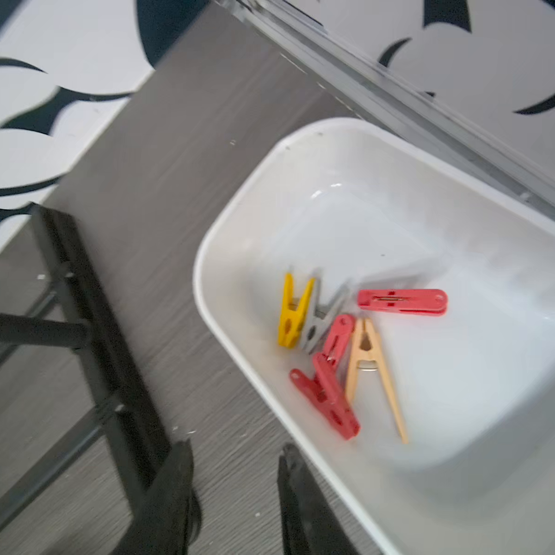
[request] Along the gripper's pointing direction, how far is the fingertip plane from the white tub at pixel (537, 336)? Measure in mm.
[reply] The white tub at pixel (537, 336): 95 mm.
[request] right of the claw: the white tub at pixel (537, 336)?
[reply] Yes.
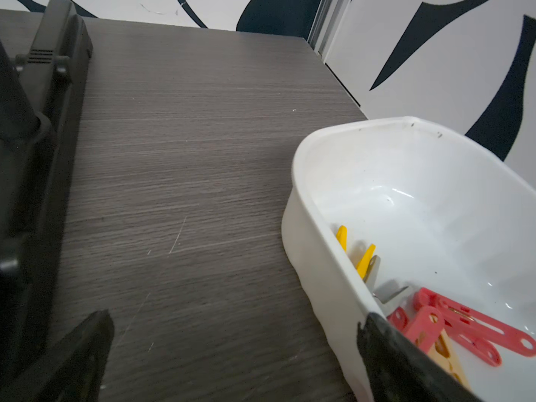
[request] Along the gripper's pointing direction, how far is the fingertip plane from the white tray at pixel (346, 134)? Measure in mm.
[reply] The white tray at pixel (346, 134): 110 mm.
[request] right of the claw: the white tray at pixel (346, 134)?
[reply] Yes.
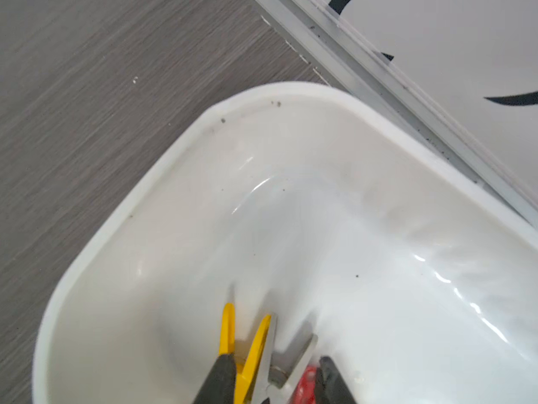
[request] Along the gripper's pointing direction, how far is the fingertip plane from the yellow clothespin at pixel (252, 360)? Measure in mm.
[reply] The yellow clothespin at pixel (252, 360): 31 mm.
[request] right of the claw: the yellow clothespin at pixel (252, 360)?
[reply] No.
